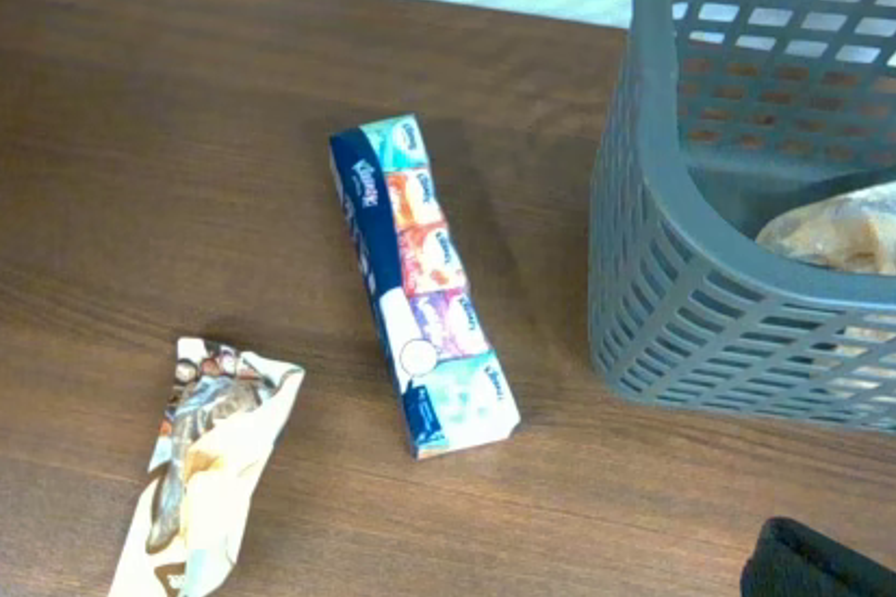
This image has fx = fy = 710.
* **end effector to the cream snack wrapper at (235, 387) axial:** 33.8 cm
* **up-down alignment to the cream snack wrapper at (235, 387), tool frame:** Down by 18.2 cm
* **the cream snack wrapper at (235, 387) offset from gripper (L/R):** Left by 10.9 cm
